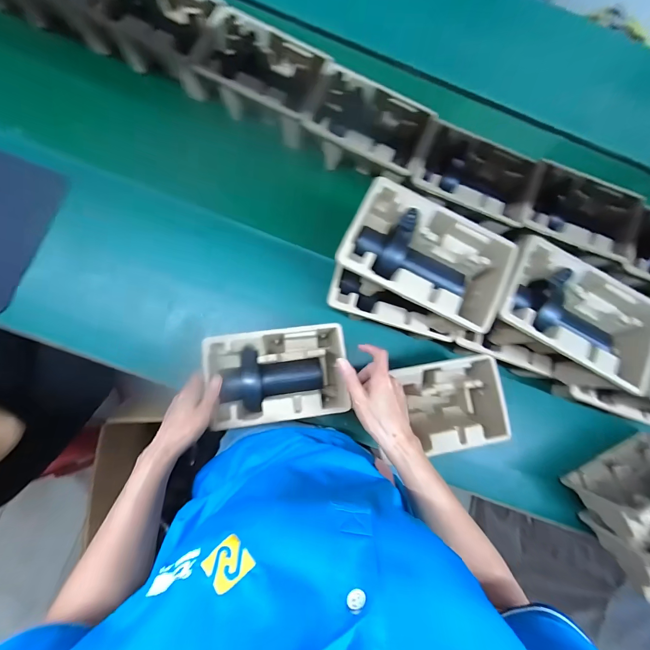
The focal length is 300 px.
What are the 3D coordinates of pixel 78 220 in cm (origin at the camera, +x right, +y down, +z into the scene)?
(-50.9, -21.7, 62.1)

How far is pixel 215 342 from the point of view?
0.483 m

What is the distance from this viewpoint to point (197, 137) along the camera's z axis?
709 mm

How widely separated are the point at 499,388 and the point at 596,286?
0.680 feet

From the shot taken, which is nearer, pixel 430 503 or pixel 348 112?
pixel 430 503

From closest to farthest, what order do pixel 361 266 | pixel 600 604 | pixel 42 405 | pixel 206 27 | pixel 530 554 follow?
pixel 361 266 < pixel 206 27 < pixel 42 405 < pixel 600 604 < pixel 530 554

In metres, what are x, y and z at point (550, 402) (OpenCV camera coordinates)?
(0.457, 0.156, 0.612)

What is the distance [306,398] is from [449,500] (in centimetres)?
23.7

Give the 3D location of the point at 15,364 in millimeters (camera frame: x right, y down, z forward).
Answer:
(-664, 85, 645)

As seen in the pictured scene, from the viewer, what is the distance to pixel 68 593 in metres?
0.291

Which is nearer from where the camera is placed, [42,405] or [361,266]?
[361,266]

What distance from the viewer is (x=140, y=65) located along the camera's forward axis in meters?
0.617

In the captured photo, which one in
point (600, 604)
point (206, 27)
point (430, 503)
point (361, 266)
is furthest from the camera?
point (600, 604)

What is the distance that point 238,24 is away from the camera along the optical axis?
0.560 m

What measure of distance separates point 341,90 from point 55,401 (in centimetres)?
90.9

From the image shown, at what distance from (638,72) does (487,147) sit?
0.679m

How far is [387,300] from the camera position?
0.517 metres

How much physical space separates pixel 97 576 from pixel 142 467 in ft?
0.336

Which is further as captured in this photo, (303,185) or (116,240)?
(303,185)

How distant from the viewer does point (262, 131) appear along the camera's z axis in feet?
2.382

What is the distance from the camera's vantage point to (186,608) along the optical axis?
0.160m

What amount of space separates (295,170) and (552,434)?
0.853 meters

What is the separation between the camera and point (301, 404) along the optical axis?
48.4 centimetres
